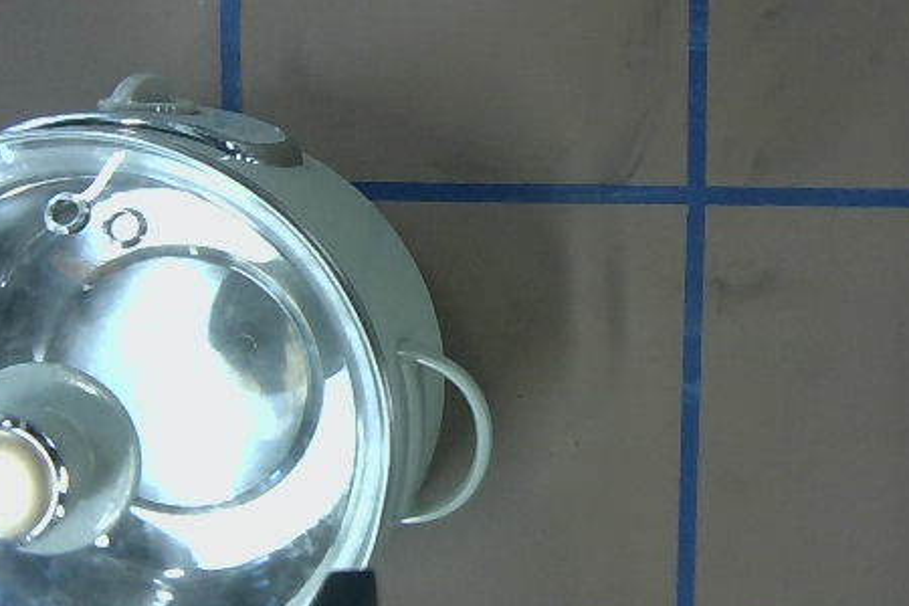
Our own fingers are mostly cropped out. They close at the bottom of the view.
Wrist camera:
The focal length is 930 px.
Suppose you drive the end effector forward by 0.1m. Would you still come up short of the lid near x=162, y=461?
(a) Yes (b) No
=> a
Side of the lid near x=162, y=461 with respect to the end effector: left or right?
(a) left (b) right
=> a
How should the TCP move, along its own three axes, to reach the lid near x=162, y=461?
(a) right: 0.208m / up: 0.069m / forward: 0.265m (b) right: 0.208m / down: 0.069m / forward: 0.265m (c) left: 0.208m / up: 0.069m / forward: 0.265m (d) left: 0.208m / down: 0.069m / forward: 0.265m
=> d
